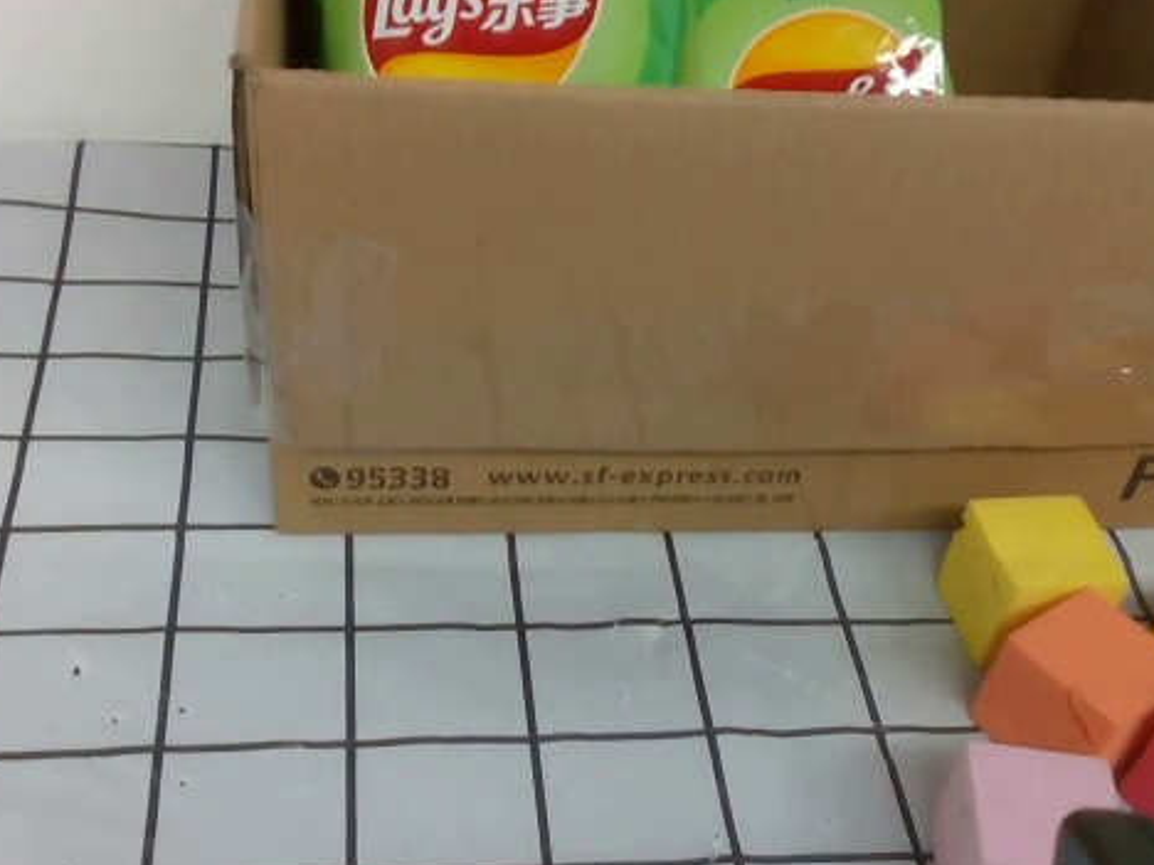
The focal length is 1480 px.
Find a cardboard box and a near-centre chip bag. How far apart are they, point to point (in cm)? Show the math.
Cardboard box: pixel (548, 311), depth ≈ 39.8 cm
Near-centre chip bag: pixel (509, 6), depth ≈ 41.4 cm
Offset across the image ≈ 8.7 cm
Depth offset = 41.4 − 39.8 = 1.6 cm
Distance = √(offset across the image² + depth offset²) = √(8.7² + 1.6²) = 8.8 cm
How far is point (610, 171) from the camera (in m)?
0.365
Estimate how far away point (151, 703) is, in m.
0.409
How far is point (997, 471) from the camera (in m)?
0.471
